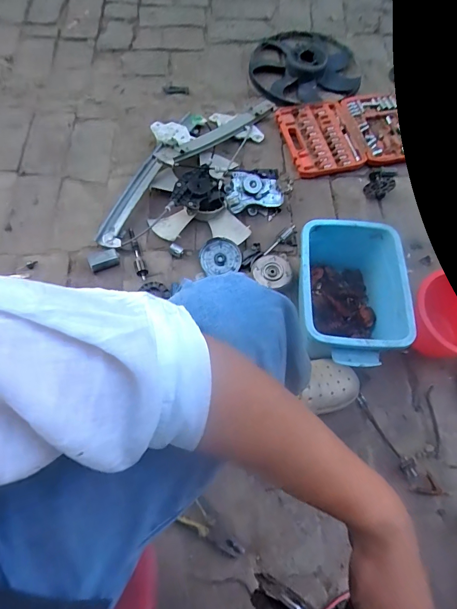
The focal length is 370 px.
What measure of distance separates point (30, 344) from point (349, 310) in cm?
72.5

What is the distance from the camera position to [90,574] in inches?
12.99

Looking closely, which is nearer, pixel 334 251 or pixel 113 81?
pixel 334 251

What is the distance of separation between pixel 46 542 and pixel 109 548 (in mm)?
52

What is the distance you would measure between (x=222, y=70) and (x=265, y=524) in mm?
1192

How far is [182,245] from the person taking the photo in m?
0.88

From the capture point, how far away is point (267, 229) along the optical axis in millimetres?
917

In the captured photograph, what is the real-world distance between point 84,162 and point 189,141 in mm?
290

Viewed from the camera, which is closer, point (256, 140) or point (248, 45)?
point (256, 140)

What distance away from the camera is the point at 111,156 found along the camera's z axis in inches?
39.11

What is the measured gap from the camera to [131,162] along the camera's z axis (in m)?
1.01

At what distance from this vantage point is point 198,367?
0.24 metres

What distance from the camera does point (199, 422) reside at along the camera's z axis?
24.2cm

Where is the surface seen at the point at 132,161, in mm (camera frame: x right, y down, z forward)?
(-262, -391, 1012)

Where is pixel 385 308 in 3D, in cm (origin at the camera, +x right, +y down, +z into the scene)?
(30.7, 0.9, 72.7)

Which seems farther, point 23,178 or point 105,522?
point 23,178

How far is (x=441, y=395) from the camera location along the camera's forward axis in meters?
0.76

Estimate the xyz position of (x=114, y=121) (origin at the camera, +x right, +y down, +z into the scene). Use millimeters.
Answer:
(-313, -503, 1022)

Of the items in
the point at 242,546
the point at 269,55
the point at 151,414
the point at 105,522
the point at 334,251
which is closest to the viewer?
the point at 151,414

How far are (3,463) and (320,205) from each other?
35.45 inches

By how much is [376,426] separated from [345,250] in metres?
0.37

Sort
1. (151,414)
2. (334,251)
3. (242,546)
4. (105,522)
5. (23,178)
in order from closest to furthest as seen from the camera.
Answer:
(151,414) → (105,522) → (242,546) → (334,251) → (23,178)

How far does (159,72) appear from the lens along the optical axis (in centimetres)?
108.8
